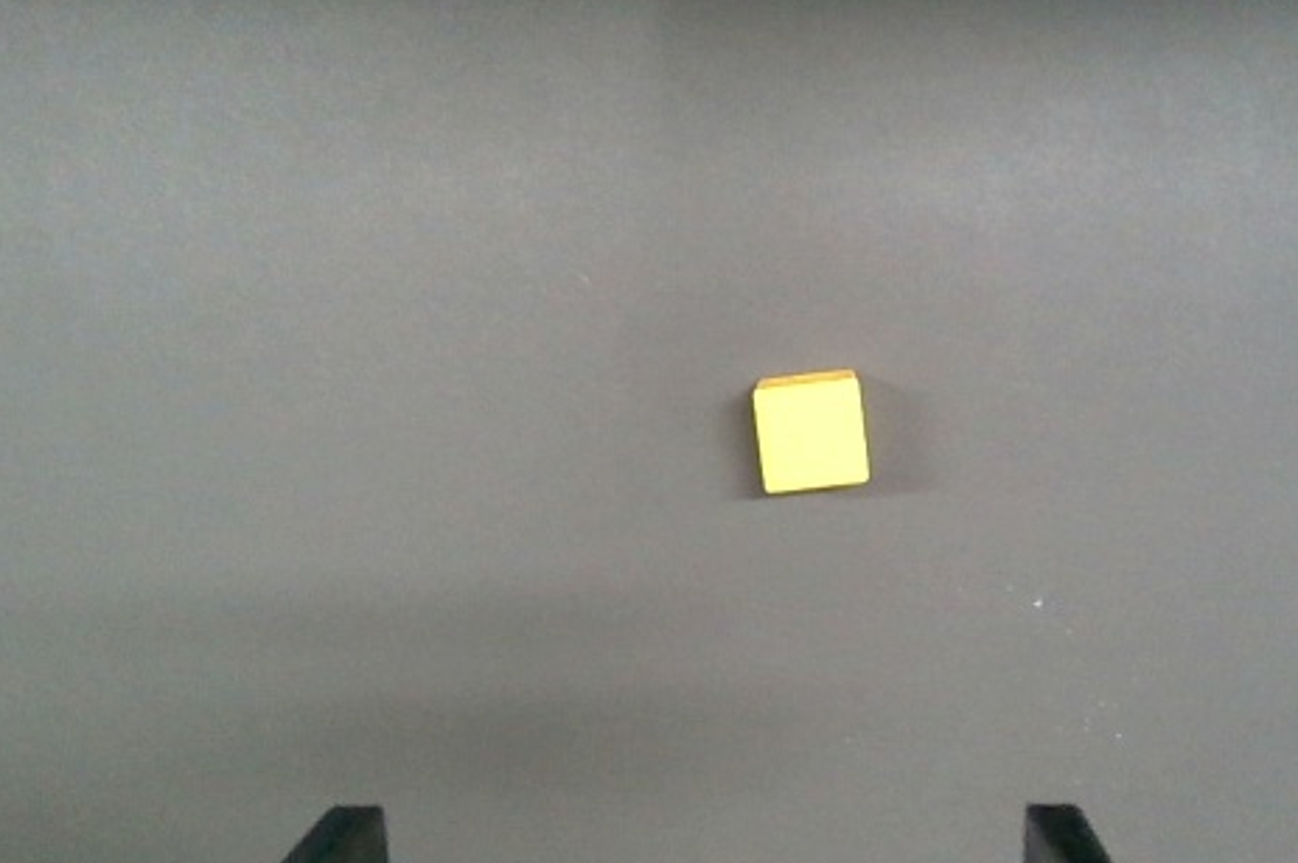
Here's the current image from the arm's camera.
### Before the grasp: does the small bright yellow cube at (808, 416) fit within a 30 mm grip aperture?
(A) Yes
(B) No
B

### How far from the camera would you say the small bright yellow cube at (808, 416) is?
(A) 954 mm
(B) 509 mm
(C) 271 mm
B

